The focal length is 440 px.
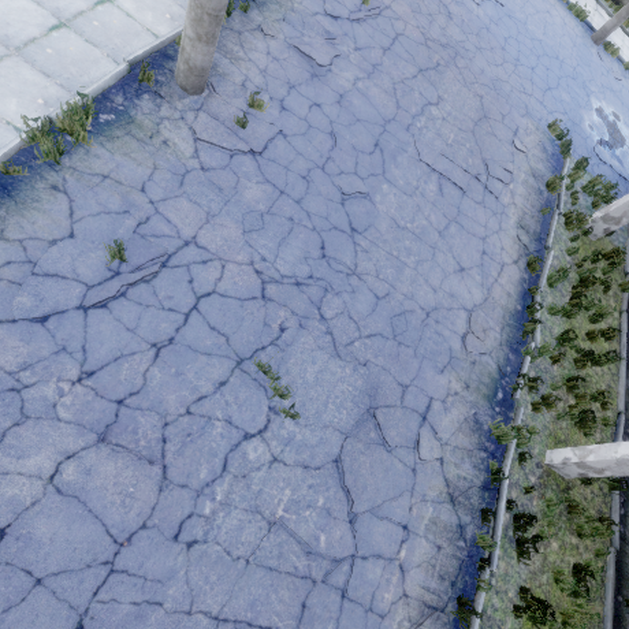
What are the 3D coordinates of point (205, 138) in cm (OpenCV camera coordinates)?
(-173, -287, 742)

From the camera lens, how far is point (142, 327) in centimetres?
609

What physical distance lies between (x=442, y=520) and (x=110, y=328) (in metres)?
5.67

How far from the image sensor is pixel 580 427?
8.73 m

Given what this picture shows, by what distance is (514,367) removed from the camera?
28.4 ft

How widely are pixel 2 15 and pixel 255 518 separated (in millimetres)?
7944

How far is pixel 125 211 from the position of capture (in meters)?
6.48

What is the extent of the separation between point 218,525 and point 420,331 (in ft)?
15.0

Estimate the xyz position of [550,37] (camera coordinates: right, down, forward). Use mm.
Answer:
(8584, -10039, 15076)

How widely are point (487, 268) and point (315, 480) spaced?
597 cm

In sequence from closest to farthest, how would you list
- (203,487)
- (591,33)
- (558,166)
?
(203,487) < (558,166) < (591,33)

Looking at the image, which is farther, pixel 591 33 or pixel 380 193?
pixel 591 33

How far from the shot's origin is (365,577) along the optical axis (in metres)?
6.02

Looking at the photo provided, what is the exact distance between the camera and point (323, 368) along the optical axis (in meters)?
6.85

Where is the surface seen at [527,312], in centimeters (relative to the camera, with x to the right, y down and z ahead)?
(481, -4, 939)

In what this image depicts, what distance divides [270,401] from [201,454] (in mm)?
1145

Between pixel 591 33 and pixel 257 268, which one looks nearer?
pixel 257 268

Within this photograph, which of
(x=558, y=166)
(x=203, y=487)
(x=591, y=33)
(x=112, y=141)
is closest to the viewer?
(x=203, y=487)

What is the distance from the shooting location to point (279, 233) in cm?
747

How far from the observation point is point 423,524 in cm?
667

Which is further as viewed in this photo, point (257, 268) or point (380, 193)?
point (380, 193)

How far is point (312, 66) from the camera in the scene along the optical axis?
923 cm

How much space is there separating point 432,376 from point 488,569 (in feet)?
10.4
